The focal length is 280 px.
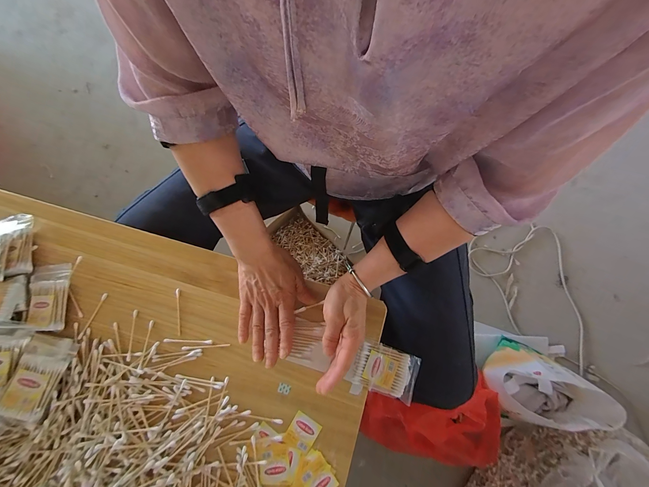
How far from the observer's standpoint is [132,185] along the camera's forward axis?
990 millimetres

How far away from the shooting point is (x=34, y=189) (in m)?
0.965

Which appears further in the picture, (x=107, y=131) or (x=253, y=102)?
(x=107, y=131)

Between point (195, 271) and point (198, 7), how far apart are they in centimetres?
33.6

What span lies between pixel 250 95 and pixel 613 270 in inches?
53.39

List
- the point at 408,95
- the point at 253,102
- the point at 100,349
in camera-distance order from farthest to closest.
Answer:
the point at 100,349, the point at 253,102, the point at 408,95

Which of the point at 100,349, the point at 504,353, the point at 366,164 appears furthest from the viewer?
the point at 504,353

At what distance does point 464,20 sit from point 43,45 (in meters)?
1.608

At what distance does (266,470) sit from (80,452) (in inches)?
9.31

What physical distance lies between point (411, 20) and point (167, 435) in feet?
1.671

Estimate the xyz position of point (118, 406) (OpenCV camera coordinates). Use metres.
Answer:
(-0.280, 0.221, 0.376)

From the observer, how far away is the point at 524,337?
35.15 inches

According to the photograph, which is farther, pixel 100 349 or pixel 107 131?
pixel 107 131

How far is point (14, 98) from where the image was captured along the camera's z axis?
3.299ft

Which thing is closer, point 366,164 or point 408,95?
point 408,95

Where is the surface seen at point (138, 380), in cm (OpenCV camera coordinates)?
(-26.4, 19.4, 39.3)

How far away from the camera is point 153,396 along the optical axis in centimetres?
38.6

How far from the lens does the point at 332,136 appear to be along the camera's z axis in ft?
0.896

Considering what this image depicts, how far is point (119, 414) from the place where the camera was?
0.370 metres

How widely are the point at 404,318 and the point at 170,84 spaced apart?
443mm

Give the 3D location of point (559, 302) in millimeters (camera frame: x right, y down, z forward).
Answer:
(784, 194, 918)

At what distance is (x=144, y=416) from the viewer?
0.377 metres

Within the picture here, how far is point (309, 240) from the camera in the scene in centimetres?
93.1
